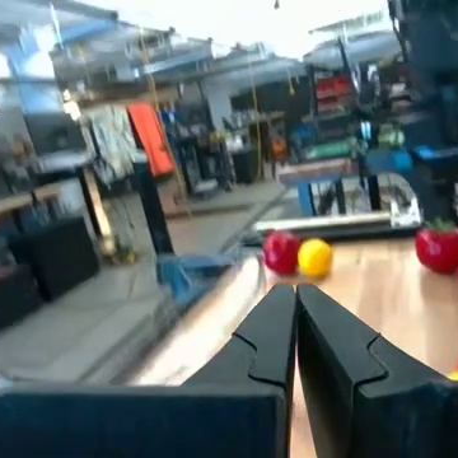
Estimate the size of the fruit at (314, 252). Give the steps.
True size ≈ 5.8 cm
Edge pixels: (314, 239), (314, 276)
Apparent size = 276 - 239 = 37 px
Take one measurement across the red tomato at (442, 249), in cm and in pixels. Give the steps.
True size ≈ 5.6 cm
Edge pixels: (442, 230), (442, 272)
Apparent size = 272 - 230 = 42 px
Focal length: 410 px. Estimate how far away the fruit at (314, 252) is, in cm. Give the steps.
Distance from the camera = focal length * true size / apparent size = 410 * 5.8 / 37 = 64.3 cm
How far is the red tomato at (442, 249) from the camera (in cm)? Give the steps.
Distance from the camera = focal length * true size / apparent size = 410 * 5.6 / 42 = 54.7 cm
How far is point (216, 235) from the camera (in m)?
3.885
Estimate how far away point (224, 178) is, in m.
5.045
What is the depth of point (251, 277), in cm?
67.7
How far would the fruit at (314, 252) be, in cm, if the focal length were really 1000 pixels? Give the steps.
Distance from the camera = focal length * true size / apparent size = 1000 * 5.8 / 37 = 156.8 cm
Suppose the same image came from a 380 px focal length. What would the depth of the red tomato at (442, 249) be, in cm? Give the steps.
Distance from the camera = focal length * true size / apparent size = 380 * 5.6 / 42 = 50.7 cm
